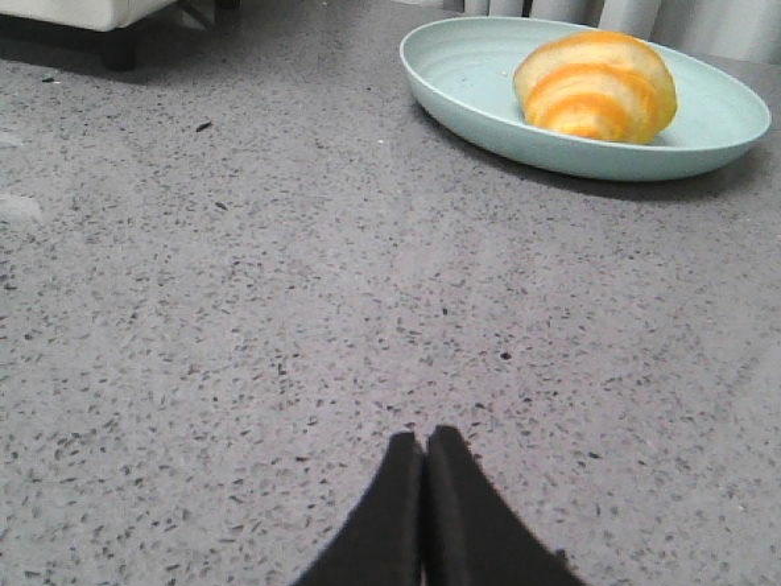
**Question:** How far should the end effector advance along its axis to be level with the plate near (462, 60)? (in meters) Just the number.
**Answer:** 0.331

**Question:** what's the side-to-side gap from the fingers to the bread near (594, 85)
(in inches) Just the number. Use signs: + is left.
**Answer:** -3.2

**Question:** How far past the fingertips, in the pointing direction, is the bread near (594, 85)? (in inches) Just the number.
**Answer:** 8.8

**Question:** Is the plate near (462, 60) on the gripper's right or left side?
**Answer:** right

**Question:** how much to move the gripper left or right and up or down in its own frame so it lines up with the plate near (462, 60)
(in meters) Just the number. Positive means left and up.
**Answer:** [-0.026, 0.071]

